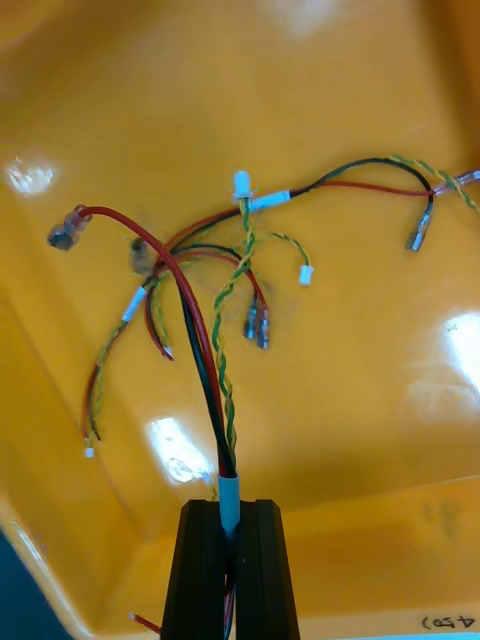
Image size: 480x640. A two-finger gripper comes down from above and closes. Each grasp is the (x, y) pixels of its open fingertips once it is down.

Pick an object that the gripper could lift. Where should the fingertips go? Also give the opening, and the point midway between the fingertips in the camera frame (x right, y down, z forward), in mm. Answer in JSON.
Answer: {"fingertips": [[58, 178], [128, 260]], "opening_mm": 56, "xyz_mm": [-73, -53, 207]}

